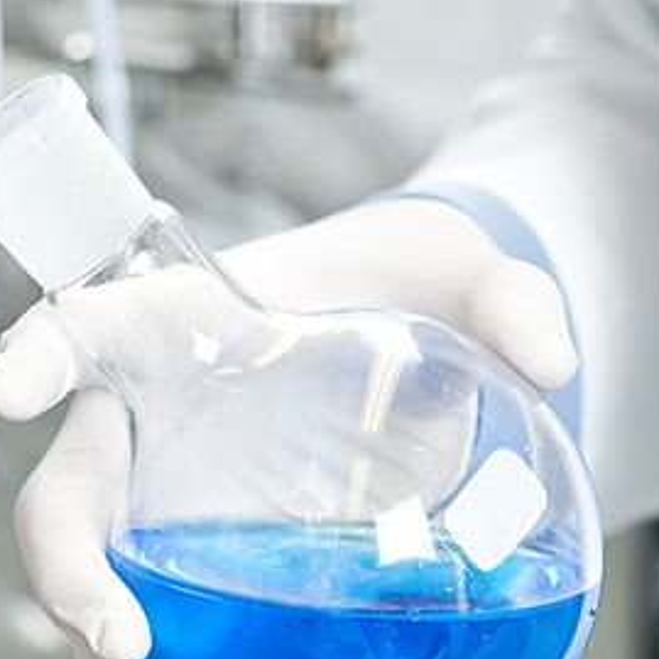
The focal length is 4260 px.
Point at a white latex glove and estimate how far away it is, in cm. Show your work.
Location: (99, 422)
Endpoints: (23, 557), (469, 221)
Size in pixels = sqrt((469 - 23)^2 + (557 - 221)^2) = 558 px
Real size ≈ 11.9 cm
Depth = focal length * real size / size in pixels = 4260 * 11.9 / 558 = 90.8 cm
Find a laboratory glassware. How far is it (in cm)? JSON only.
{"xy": [307, 488], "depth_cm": 83.5}
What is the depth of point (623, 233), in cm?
108.0
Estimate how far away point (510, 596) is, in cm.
83.9
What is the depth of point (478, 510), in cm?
83.4
